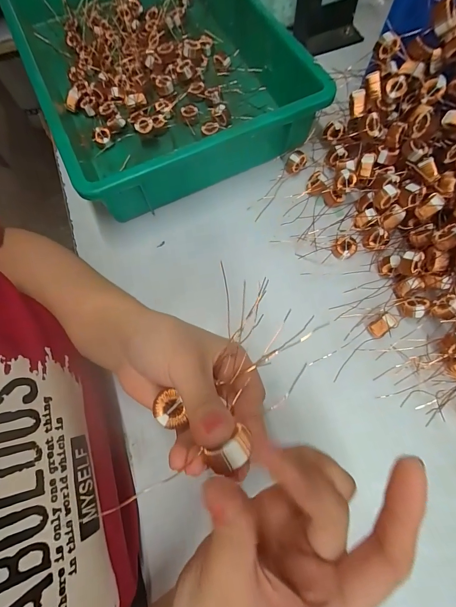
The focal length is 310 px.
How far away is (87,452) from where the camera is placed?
207 mm

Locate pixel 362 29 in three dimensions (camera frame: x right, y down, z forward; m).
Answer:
(0.199, -0.405, 0.456)

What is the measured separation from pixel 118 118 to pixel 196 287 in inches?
9.39

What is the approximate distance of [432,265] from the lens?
0.967 feet

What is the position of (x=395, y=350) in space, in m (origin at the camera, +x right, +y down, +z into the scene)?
(0.163, 0.045, 0.294)

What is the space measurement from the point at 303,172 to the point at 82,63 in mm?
341

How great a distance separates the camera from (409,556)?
0.403 feet

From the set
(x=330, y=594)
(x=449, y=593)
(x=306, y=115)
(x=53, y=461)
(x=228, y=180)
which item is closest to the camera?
(x=330, y=594)

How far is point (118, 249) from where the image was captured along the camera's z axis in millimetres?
362

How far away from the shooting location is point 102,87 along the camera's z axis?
0.409 metres

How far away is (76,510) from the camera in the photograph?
184 mm

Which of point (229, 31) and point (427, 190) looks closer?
point (427, 190)

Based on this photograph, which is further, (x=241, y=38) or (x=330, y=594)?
(x=241, y=38)

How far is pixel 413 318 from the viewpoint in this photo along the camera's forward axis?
305 millimetres

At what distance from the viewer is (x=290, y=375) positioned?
30.0 centimetres

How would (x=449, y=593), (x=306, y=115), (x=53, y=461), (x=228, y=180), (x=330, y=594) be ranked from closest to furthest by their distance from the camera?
(x=330, y=594), (x=53, y=461), (x=449, y=593), (x=306, y=115), (x=228, y=180)

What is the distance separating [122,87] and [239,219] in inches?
9.71

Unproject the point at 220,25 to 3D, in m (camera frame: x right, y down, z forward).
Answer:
(-0.010, -0.381, 0.427)

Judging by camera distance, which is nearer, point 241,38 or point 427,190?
point 427,190

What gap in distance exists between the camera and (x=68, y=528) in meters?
0.177

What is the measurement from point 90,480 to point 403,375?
278mm

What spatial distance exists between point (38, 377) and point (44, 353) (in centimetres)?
1.7

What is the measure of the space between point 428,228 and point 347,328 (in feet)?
0.412
